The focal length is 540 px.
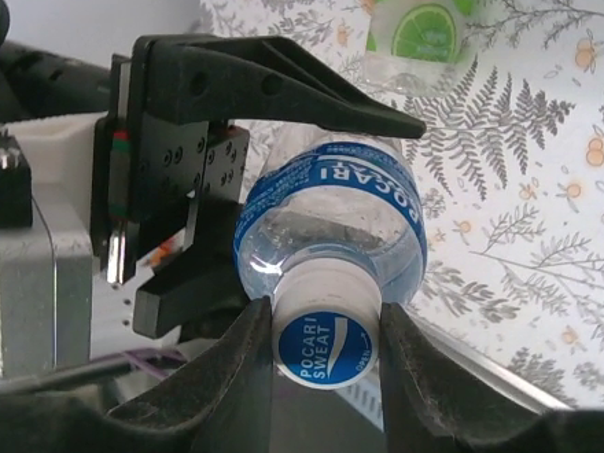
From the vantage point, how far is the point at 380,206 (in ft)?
0.563

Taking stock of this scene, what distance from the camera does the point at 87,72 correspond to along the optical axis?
0.217 metres

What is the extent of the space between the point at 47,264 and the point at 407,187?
0.375 ft

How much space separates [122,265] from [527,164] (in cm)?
27.0

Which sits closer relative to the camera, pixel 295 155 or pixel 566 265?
pixel 295 155

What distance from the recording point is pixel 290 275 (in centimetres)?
14.7

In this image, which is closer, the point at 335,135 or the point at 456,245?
the point at 335,135

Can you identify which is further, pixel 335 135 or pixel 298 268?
pixel 335 135

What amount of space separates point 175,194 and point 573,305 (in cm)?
26.5

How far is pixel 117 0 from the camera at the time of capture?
70.2 centimetres

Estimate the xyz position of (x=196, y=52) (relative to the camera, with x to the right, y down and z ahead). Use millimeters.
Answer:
(-31, -52, 164)

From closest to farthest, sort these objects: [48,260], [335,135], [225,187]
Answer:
[48,260] < [335,135] < [225,187]

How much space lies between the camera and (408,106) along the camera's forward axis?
43.3 cm

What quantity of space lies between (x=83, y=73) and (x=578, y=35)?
0.906 ft

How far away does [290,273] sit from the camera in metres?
0.149

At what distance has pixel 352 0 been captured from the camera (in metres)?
0.473

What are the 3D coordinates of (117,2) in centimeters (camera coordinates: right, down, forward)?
(-23.3, -28.4, 70.2)

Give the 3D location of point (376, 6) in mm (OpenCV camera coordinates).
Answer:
(52, -151, 371)

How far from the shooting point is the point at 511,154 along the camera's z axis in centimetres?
36.1

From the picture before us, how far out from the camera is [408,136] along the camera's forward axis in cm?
23.0

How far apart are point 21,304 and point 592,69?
0.320 m

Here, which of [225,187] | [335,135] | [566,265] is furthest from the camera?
[566,265]

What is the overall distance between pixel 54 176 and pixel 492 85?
0.301m
